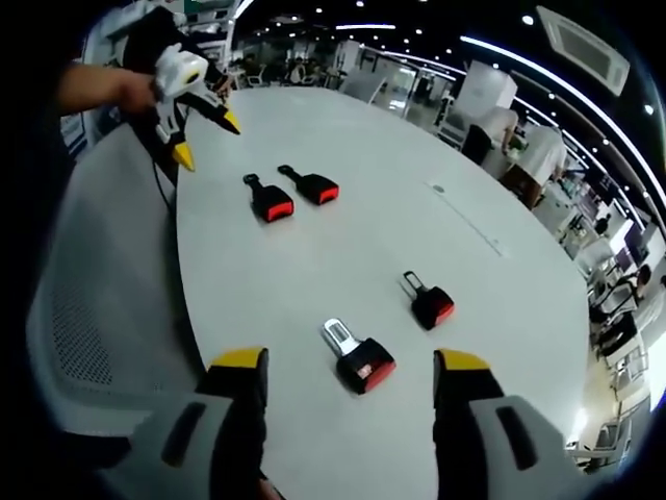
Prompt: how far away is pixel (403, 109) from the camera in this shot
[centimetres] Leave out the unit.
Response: 396.1

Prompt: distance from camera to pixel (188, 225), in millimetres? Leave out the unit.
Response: 289

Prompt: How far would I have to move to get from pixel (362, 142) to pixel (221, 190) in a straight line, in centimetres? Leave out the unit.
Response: 47.3

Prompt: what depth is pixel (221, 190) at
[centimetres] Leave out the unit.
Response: 35.7

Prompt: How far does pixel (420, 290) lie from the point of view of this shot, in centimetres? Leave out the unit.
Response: 28.5

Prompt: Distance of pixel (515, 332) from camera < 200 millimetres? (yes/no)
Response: no

